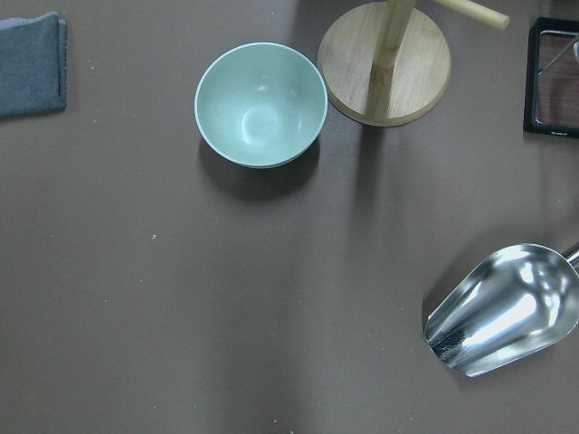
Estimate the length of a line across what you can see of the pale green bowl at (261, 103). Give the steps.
Real size ≈ 13.4 cm
Edge pixels: (194, 105), (327, 105)
Size in pixels = 327 − 194 = 133 px
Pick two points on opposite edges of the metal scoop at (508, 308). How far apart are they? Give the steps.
Real size ≈ 9.8 cm
Edge pixels: (486, 258), (529, 355)
Size in pixels = √((529 − 486)² + (355 − 258)²) = 106 px
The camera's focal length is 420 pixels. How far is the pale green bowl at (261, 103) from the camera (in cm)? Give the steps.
Depth = focal length × real size / size in pixels = 420 × 13.4 / 133 = 42.3 cm
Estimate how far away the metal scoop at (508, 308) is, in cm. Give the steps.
Depth = focal length × real size / size in pixels = 420 × 9.8 / 106 = 38.8 cm
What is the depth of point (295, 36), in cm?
49.4
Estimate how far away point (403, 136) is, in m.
0.46
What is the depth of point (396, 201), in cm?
45.1
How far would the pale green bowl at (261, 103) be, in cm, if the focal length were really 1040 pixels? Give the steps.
Depth = focal length × real size / size in pixels = 1040 × 13.4 / 133 = 104.8 cm
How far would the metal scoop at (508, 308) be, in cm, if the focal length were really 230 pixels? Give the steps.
Depth = focal length × real size / size in pixels = 230 × 9.8 / 106 = 21.3 cm
